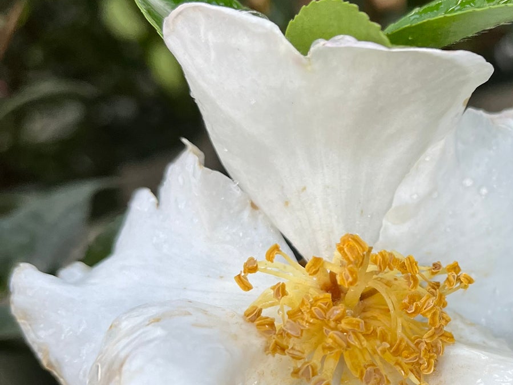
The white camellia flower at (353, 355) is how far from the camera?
Around 14.5 centimeters.
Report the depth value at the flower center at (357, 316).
Around 14.6 centimeters.
